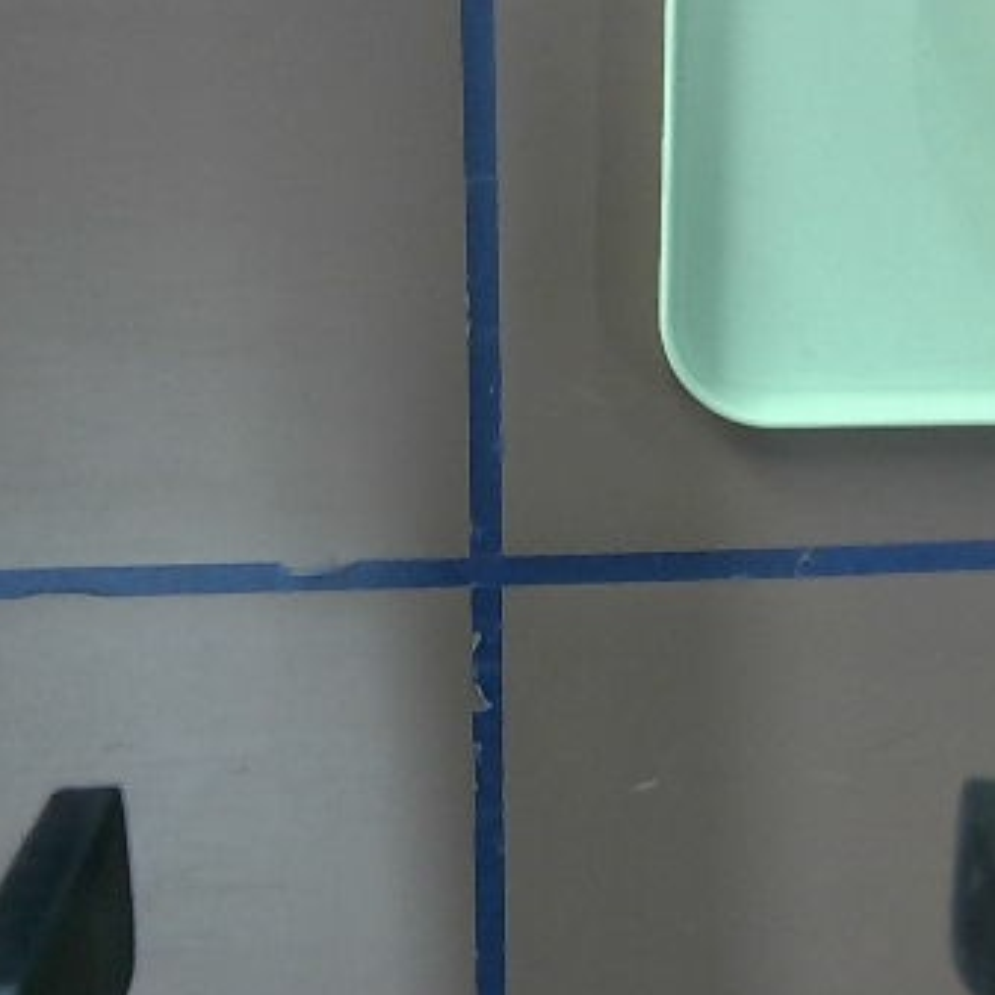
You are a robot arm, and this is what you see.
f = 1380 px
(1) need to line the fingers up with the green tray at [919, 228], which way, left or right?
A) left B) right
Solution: B) right
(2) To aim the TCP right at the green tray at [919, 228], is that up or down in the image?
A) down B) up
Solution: B) up
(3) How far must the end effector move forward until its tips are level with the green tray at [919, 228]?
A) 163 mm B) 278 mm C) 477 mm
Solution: B) 278 mm
